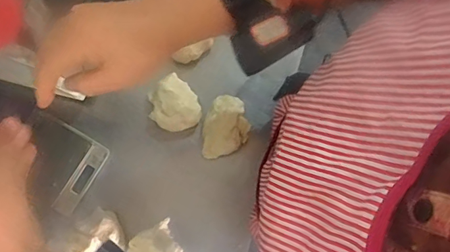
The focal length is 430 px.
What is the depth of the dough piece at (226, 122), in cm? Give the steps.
Edge pixels: (225, 94), (225, 155)
Actual size ≈ 8.5 cm
Size in pixels = 155 - 94 = 61 px
Distance = focal length × actual size / size in pixels = 430 × 8.5 / 61 = 59.9 cm
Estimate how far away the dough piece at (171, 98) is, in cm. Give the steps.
Edge pixels: (174, 72), (174, 132)
Actual size ≈ 8.3 cm
Size in pixels = 132 - 72 = 60 px
Distance = focal length × actual size / size in pixels = 430 × 8.3 / 60 = 59.5 cm
